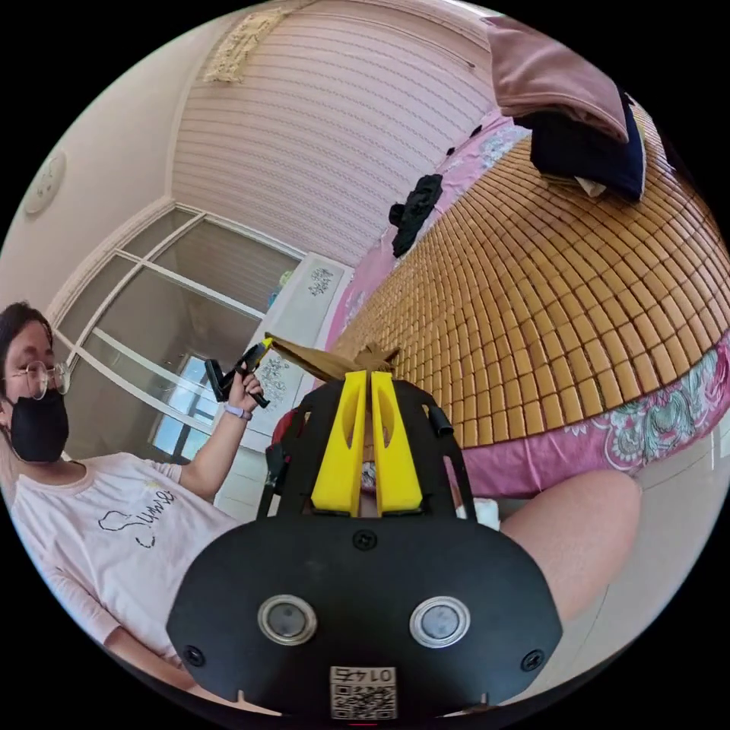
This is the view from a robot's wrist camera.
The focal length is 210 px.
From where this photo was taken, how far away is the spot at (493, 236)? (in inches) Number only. 13.6
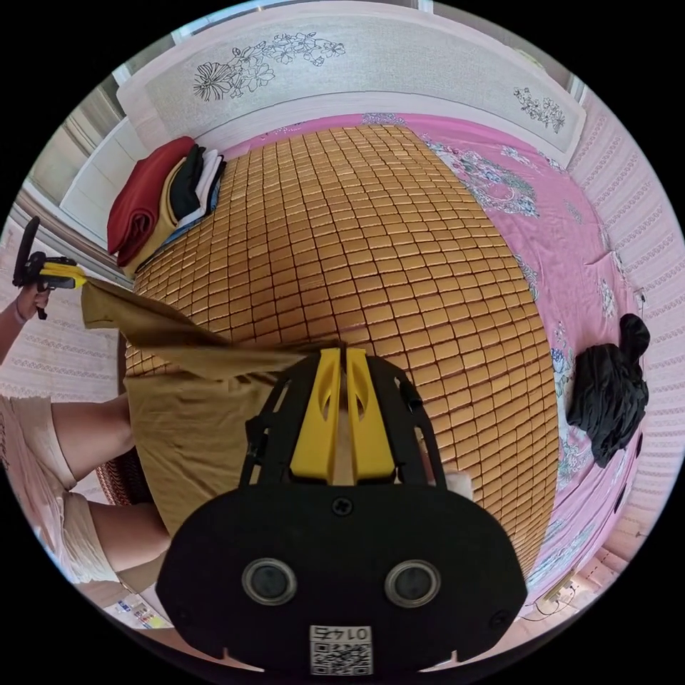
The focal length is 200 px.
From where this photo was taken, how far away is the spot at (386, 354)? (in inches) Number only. 10.2
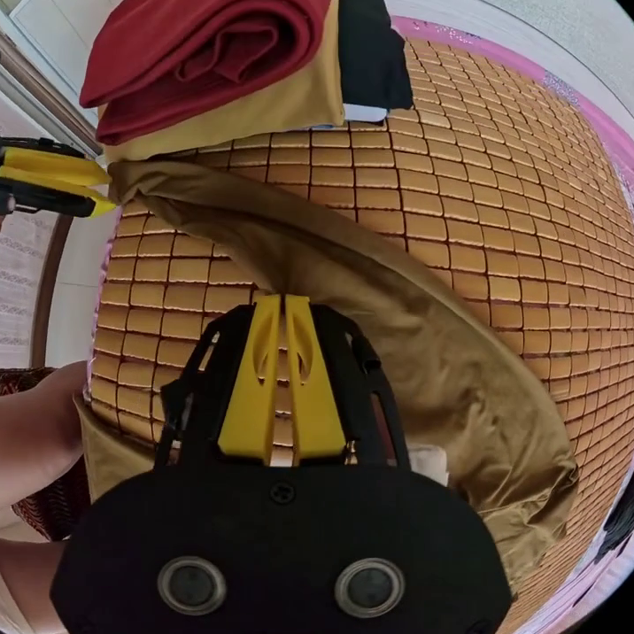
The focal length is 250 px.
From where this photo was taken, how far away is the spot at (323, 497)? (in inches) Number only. 1.8
